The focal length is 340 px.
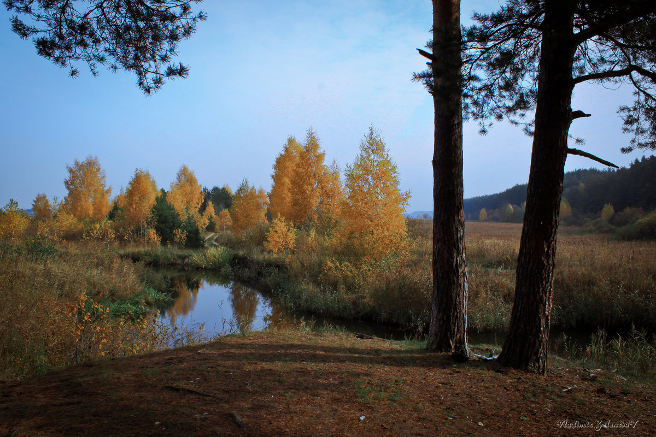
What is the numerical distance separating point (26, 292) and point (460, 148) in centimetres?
761

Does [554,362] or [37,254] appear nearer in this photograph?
[554,362]

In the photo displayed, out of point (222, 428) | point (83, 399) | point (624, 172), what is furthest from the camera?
point (624, 172)

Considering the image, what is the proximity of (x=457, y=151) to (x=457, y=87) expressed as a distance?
2.56ft

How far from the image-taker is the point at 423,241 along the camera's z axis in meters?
20.2

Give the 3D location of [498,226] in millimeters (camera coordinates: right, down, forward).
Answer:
(21216, 984, 42656)

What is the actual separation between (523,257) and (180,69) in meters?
4.80

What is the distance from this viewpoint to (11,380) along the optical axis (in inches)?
141

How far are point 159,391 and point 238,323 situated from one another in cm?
548

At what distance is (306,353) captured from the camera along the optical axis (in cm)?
436

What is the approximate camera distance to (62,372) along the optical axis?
12.3 feet

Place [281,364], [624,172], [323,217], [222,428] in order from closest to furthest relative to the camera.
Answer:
[222,428]
[281,364]
[323,217]
[624,172]

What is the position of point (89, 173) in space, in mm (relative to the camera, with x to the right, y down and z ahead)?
(-19886, -3713, 28625)

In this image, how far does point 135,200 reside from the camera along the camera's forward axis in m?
24.2

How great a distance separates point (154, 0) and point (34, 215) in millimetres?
32315

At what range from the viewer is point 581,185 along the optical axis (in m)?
44.7

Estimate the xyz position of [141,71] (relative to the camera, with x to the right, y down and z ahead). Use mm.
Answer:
(-2566, -2031, 4734)

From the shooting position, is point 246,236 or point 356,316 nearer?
point 356,316

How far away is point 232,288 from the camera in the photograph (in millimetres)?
15633

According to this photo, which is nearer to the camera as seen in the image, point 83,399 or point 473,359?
point 83,399

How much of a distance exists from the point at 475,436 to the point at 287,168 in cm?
2226

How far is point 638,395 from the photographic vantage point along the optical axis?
10.6 ft

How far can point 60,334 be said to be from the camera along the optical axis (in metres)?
5.15
